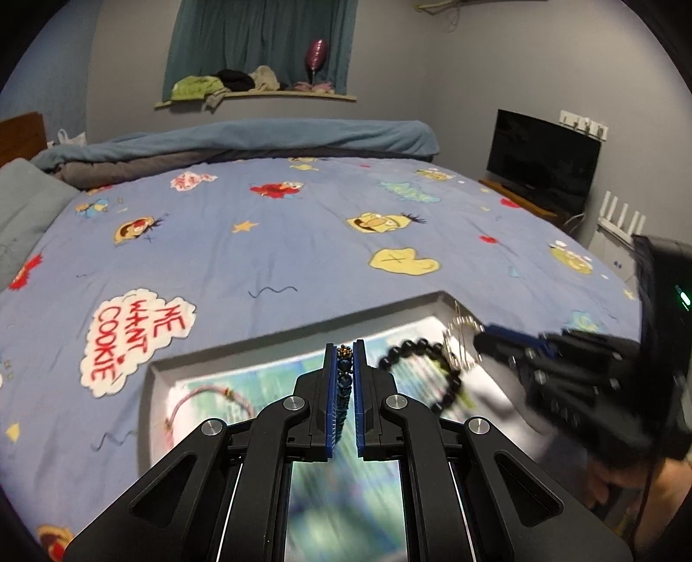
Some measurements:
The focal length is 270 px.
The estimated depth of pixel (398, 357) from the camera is 0.229 metres.
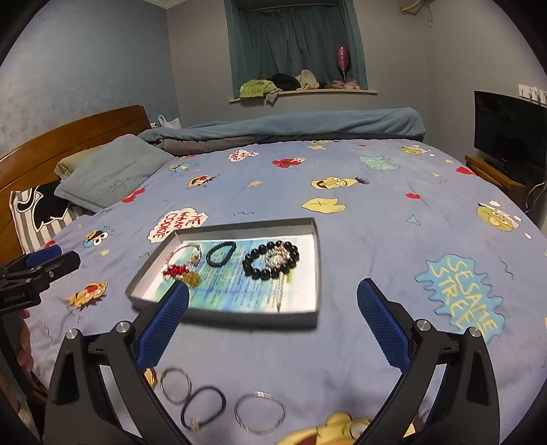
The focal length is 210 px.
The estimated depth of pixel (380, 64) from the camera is 1.531 metres.
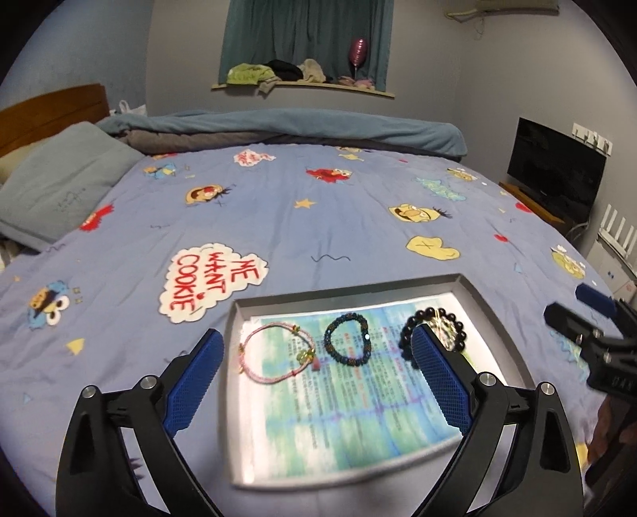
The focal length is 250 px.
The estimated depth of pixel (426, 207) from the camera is 0.541 metres.
